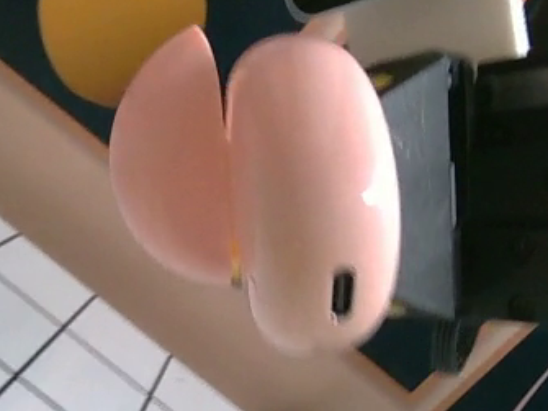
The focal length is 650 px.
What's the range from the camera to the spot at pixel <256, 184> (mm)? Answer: ~87 mm
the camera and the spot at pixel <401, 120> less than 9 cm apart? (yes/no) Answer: No
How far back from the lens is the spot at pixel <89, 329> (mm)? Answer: ~590 mm
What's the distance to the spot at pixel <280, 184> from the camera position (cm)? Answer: ~8.4 cm
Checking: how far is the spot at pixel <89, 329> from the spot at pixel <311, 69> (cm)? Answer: ~54.9 cm
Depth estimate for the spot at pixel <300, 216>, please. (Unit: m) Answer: ~0.083 m
